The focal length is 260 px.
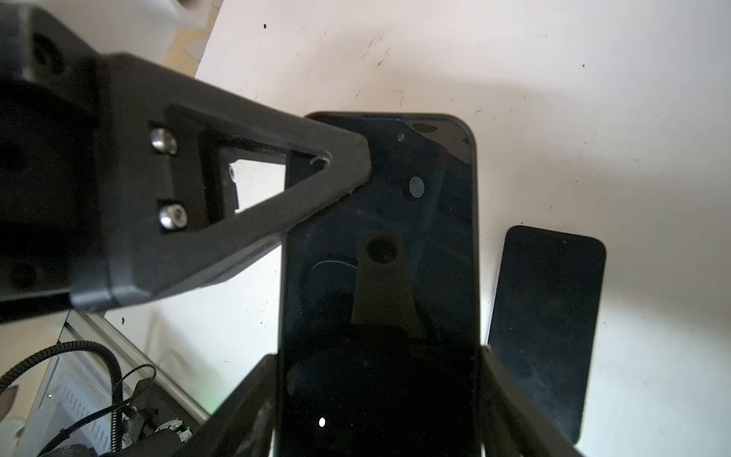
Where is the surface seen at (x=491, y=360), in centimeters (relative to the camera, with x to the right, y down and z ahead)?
(3.7, 4.1, 8.1)

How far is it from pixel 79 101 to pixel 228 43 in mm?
434

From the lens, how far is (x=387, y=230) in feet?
0.315

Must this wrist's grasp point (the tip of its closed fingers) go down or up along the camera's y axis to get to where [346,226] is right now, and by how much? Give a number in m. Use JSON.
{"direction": "up", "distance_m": 0.049}

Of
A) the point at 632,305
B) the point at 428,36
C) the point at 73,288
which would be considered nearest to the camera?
the point at 73,288

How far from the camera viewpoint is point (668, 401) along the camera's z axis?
17.7cm

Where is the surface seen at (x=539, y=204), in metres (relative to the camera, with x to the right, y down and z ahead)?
(0.143, -0.015, 0.222)

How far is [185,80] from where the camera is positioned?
0.256ft

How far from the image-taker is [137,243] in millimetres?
68

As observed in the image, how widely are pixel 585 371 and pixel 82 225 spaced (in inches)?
10.99

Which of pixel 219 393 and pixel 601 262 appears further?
pixel 219 393

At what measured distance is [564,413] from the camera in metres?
0.189

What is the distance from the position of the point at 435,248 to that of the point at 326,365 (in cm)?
5.6

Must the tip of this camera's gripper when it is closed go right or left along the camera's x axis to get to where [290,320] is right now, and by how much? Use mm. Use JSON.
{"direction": "left", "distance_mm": 30}

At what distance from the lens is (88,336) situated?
0.386m

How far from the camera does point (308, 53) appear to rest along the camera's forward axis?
338 mm

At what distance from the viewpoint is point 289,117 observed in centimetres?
9.0

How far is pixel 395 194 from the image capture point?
9.6 centimetres

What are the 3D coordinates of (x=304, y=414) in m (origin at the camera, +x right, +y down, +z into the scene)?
(-0.024, 0.061, 0.087)

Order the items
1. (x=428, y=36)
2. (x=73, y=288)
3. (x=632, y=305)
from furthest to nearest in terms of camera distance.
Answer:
(x=428, y=36) → (x=632, y=305) → (x=73, y=288)

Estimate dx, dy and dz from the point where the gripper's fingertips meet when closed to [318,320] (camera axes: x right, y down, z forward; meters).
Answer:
(-0.020, -0.017, 0.000)

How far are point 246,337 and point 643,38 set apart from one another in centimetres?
47.3

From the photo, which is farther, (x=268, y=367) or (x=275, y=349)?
(x=275, y=349)

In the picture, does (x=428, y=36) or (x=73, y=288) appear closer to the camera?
(x=73, y=288)

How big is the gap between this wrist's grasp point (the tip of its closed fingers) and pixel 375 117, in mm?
88

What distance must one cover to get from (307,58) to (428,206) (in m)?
0.333

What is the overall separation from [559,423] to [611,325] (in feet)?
0.259
